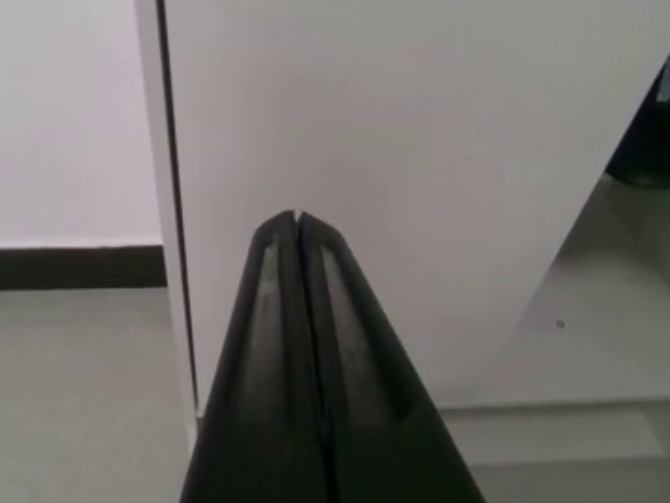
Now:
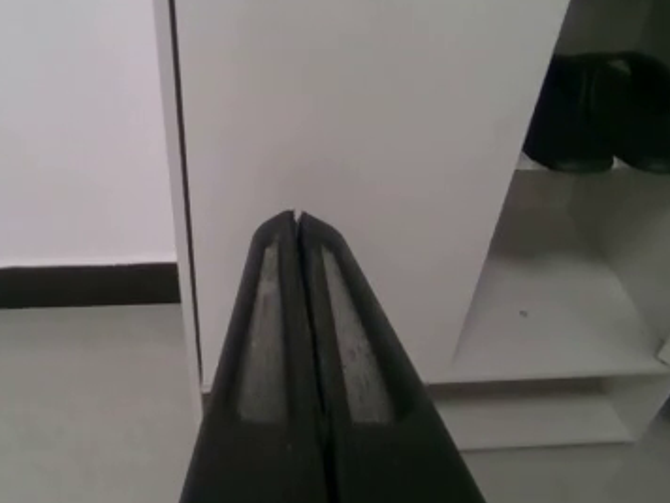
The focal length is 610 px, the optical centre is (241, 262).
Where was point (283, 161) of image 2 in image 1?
[297, 183]
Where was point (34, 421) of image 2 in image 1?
[9, 425]
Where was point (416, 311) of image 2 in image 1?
[447, 343]
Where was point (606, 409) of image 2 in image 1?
[641, 425]
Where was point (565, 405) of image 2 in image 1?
[595, 419]
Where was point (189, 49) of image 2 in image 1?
[174, 45]
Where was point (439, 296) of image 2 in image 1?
[476, 328]
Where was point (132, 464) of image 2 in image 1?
[117, 478]
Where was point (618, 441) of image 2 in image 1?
[650, 460]
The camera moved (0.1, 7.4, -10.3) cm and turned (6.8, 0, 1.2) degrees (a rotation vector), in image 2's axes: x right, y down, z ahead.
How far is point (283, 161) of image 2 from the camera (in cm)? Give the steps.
Same point in image 1: (297, 183)
Lens distortion: small
Without the rotation = (297, 183) rotated by (-6.8, 0, -1.2) degrees = (296, 255)
Parallax in y = 255 - 161 = 94 px
Pixels from centre = 255 - 262 = -7 px
Depth = (focal length × move down - pixels from centre × move ahead) / parallax = (610 × 7.4 - (-7) × (-10.3)) / 94 = (4514 - 72.1) / 94 = 4441.9 / 94 = 47.3 cm
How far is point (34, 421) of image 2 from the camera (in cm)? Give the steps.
Same point in image 1: (9, 425)
Lens distortion: small
Without the rotation = (9, 425) rotated by (-6.8, 0, -1.2) degrees = (4, 511)
Parallax in y = 511 - 421 = 90 px
Pixels from centre = 511 - 262 = 249 px
Depth = (focal length × move down - pixels from centre × move ahead) / parallax = (610 × 7.4 - 249 × (-10.3)) / 90 = (4514 - (-2564.7)) / 90 = 7078.7 / 90 = 78.7 cm
